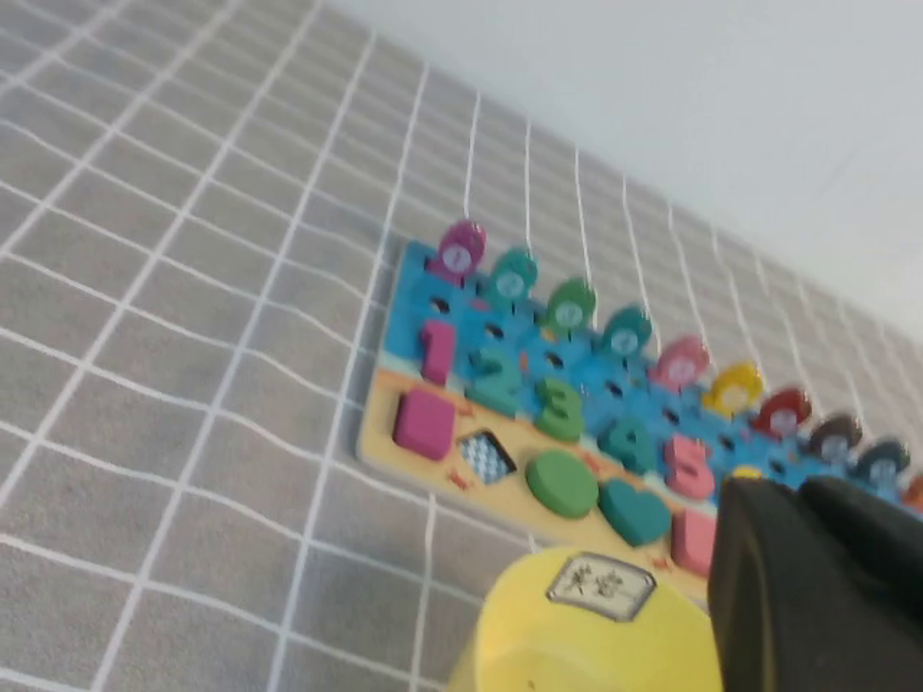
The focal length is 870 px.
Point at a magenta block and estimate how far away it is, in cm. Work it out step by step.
Pixel: (424, 428)
Edge pixels: (398, 411), (452, 435)
Apparent size = sqrt((452 - 398)**2 + (435 - 411)**2) = 59 px
Physical size ~ 2.5 cm
Distance = focal length * physical size / apparent size = 870 * 2.5 / 59 = 36.9 cm
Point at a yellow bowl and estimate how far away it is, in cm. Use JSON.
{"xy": [571, 620], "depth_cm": 32.4}
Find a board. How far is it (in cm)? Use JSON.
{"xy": [524, 414], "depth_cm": 41.9}
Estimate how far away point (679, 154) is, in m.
0.744
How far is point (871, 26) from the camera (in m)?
0.677
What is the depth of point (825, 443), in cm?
53.3
